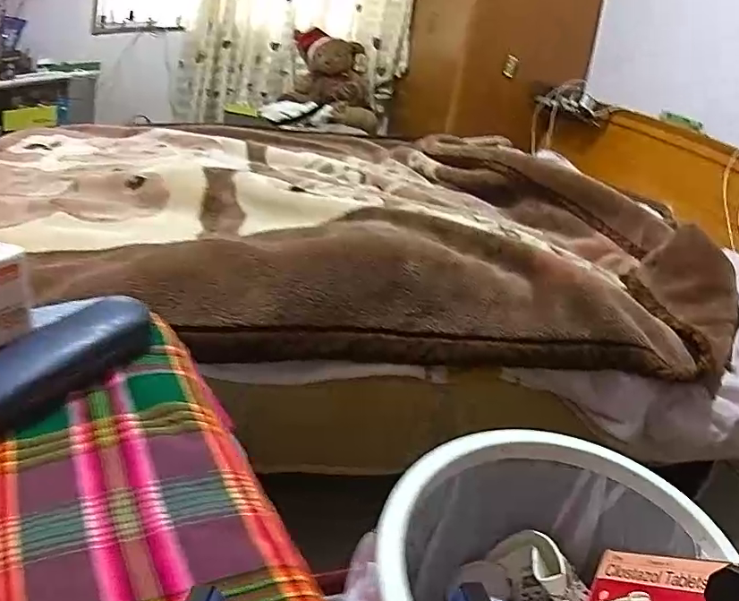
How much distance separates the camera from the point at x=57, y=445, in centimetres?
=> That's 25.9 cm.
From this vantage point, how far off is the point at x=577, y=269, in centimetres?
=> Depth: 70.8 cm.
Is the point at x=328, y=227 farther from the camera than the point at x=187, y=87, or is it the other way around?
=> the point at x=187, y=87
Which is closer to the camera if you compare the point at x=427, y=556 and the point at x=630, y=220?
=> the point at x=427, y=556
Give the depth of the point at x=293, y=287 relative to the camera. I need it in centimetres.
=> Approximately 61.5 cm.
